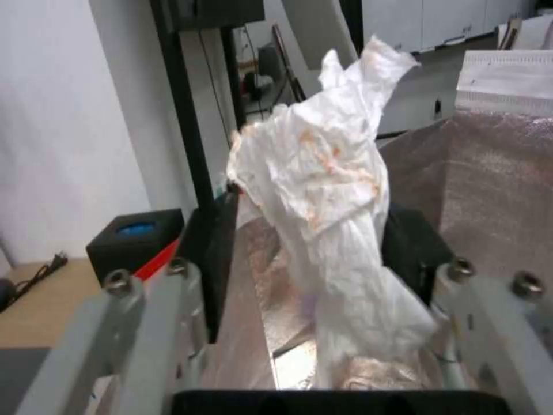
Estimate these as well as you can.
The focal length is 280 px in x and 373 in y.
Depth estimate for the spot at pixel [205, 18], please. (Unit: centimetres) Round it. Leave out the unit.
76
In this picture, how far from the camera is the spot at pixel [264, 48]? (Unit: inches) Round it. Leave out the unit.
96
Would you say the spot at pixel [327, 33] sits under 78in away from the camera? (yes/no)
yes
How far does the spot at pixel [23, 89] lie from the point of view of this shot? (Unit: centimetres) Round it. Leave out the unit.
68
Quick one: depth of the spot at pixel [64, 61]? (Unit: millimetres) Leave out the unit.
640
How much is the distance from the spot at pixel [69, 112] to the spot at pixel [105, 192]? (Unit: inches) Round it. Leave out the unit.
7
